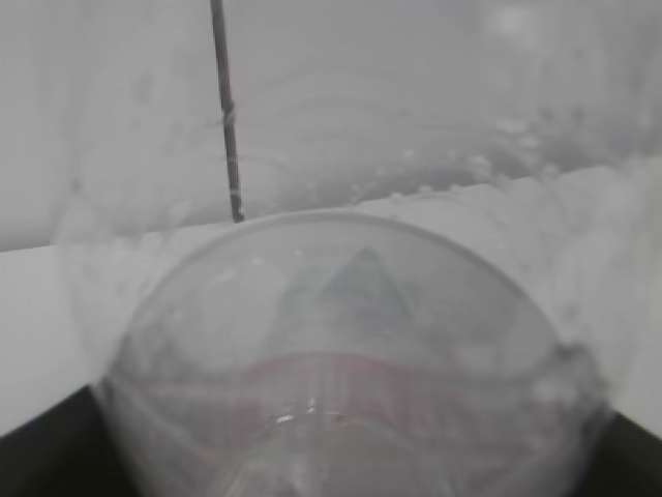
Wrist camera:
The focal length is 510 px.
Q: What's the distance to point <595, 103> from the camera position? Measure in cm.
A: 41.0 cm.
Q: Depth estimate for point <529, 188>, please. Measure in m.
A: 0.391 m.
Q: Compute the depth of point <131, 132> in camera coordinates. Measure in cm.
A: 30.6 cm.
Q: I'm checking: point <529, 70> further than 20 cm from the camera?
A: Yes.
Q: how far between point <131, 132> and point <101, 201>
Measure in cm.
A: 4.9 cm.
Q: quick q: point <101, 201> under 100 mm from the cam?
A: No.
